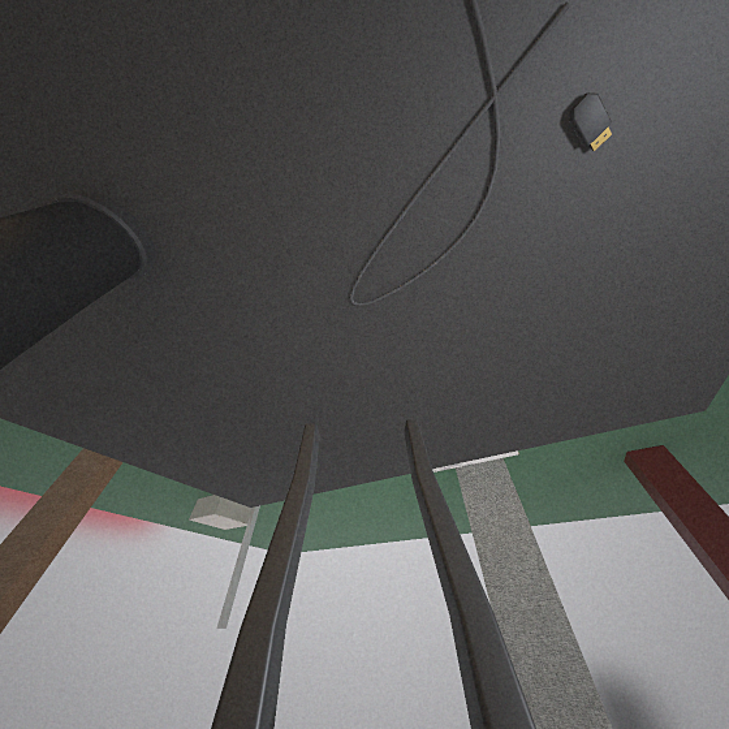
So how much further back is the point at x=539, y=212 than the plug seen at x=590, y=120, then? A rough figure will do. That's about 6cm.
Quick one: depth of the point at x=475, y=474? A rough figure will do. I'd say 189cm.
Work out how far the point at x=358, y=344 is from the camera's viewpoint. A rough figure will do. Somewhere near 40cm.
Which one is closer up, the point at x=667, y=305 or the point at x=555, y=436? The point at x=667, y=305 is closest.
